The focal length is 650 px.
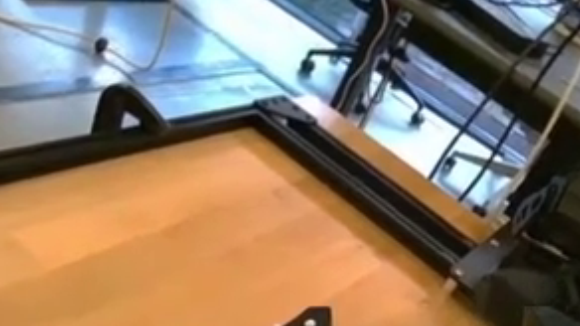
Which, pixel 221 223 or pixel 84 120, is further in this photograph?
pixel 84 120

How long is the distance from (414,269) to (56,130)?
73.92 inches

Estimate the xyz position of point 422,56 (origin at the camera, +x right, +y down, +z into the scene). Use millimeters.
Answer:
(222, -176, 1077)

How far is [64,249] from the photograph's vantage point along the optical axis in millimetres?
520

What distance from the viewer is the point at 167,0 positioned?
3.59 m

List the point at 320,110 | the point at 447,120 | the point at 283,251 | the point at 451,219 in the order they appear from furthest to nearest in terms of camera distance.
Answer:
the point at 447,120
the point at 320,110
the point at 451,219
the point at 283,251

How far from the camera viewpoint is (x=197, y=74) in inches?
121.26

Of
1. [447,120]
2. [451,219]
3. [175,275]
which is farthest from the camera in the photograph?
[447,120]

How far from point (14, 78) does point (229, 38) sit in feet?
4.12

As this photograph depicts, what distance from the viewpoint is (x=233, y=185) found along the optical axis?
0.69m

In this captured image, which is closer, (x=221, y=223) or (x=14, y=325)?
(x=14, y=325)

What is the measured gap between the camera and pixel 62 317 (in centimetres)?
46.1

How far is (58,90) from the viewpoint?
2510 mm

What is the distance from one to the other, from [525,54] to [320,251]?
563 mm

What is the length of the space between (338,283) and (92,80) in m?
2.25

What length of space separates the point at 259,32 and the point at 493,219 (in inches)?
118.77

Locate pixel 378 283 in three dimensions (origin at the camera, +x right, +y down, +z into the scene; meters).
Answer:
(0.090, 0.121, 0.635)

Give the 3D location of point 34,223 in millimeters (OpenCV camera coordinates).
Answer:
(-203, 50, 532)

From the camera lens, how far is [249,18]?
382.0 cm

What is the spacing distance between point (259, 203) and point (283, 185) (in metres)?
0.05

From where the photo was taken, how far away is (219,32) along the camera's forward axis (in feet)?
11.43

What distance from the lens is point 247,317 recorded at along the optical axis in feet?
1.74

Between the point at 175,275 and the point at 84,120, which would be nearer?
the point at 175,275
